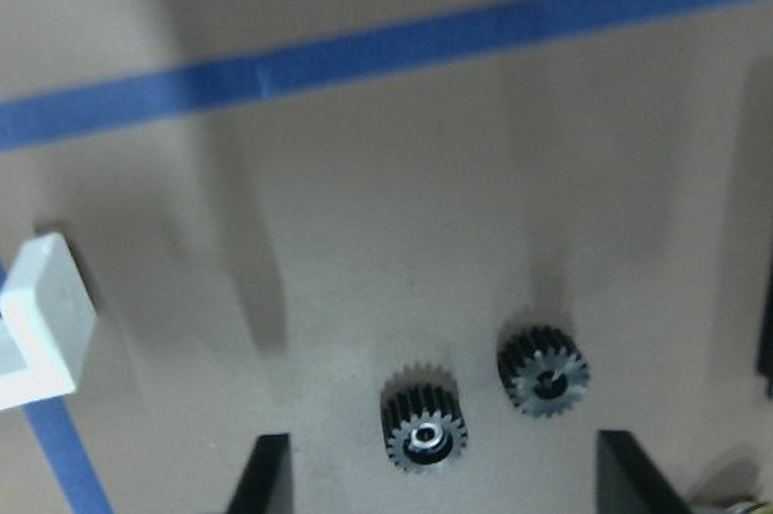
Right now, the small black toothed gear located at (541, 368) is 0.034 metres from the gripper tips.
